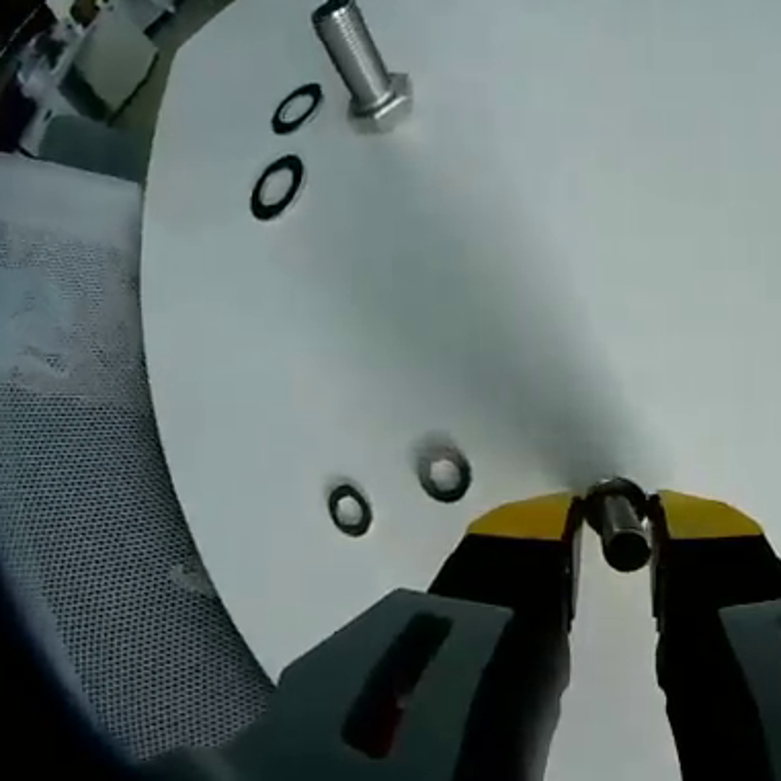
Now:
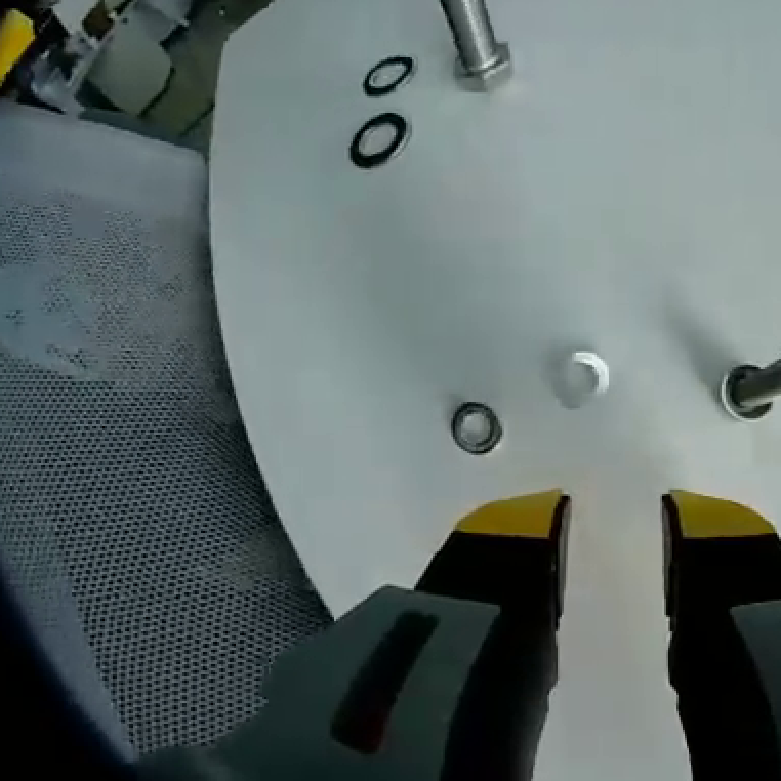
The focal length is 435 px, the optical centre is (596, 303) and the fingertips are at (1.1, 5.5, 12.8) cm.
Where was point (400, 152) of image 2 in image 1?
[295, 202]
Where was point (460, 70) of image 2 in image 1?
[353, 109]
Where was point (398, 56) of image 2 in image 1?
[311, 84]
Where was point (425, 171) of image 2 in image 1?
[322, 218]
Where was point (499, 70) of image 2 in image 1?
[393, 107]
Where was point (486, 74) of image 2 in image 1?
[379, 113]
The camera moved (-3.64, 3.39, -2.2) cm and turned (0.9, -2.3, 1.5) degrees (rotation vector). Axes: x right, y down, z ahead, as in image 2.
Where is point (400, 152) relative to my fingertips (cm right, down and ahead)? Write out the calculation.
In image 1: (295, 202)
Lens distortion: too large to triangulate
Depth by eye ~ 18.7 cm
Right of the camera ~ -9.5 cm
Down from the camera ~ -7.3 cm
Offset = (right, down, depth) - fingertips = (-9.5, -7.3, 18.7) - (1.1, 5.5, 12.8) = (-10.6, -12.8, 5.9) cm
Would the fingertips close on that exact spot? no
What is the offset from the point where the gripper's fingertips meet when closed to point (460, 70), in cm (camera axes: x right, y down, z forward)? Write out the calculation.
In image 1: (353, 109)
Lens distortion: too large to triangulate
Depth by eye ~ 19.9 cm
Right of the camera ~ -7.2 cm
Down from the camera ~ -12.4 cm
Offset = (right, down, depth) - fingertips = (-7.2, -12.4, 19.9) - (1.1, 5.5, 12.8) = (-8.3, -17.9, 7.1) cm
Would the fingertips close on that exact spot? no
